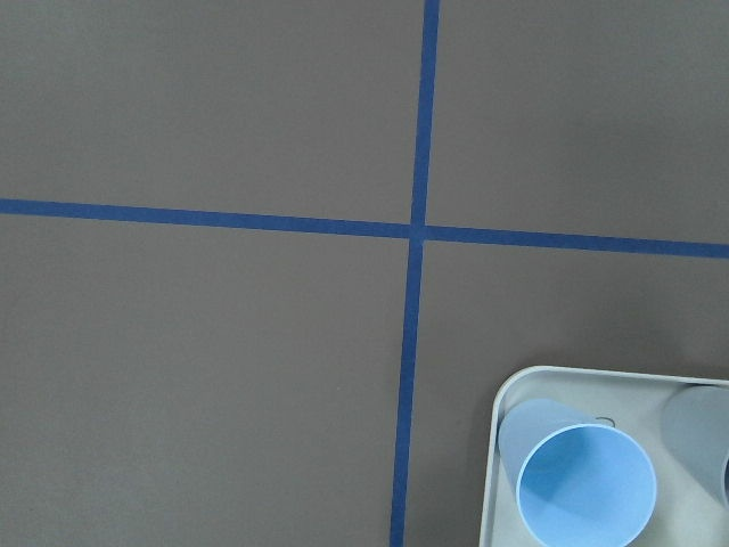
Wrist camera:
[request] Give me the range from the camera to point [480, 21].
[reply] 35.6 centimeters
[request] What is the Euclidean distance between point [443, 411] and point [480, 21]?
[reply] 26.8 centimeters
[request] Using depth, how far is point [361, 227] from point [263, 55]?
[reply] 13.3 centimeters
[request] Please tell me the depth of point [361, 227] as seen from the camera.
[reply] 36.4 centimeters
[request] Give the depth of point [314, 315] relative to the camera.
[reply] 36.7 centimeters
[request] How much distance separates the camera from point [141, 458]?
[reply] 37.3 centimeters
